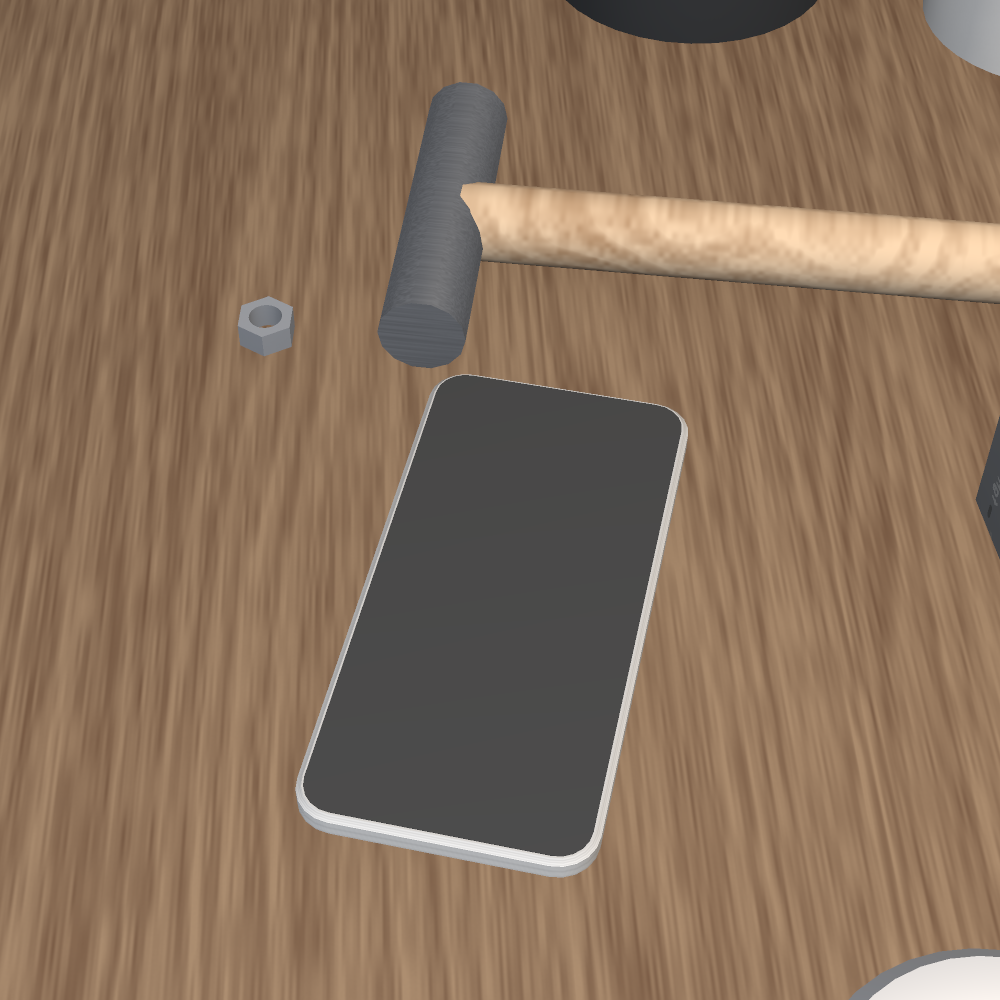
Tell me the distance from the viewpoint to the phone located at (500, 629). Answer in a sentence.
The phone located at (500, 629) lies at roughly 20.1 inches from the camera.
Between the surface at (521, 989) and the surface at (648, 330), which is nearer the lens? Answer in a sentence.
Between the surface at (648, 330) and the surface at (521, 989), the one closer to the camera is the surface at (521, 989).
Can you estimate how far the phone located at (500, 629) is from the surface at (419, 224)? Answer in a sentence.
From the surface at (419, 224) to the phone located at (500, 629) it is 5.9 inches.
